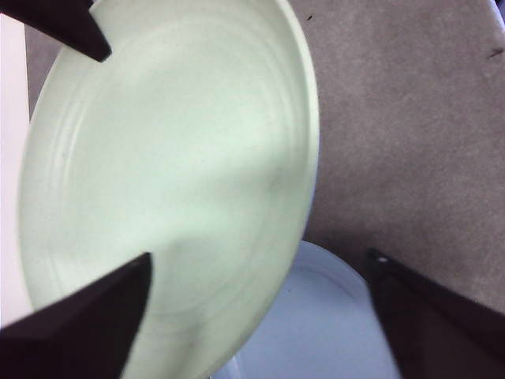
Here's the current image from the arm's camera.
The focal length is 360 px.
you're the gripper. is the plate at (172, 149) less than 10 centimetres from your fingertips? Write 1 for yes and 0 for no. 1
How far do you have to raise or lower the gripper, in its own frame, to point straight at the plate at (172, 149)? up 2.9 centimetres
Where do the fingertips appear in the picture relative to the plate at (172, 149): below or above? below
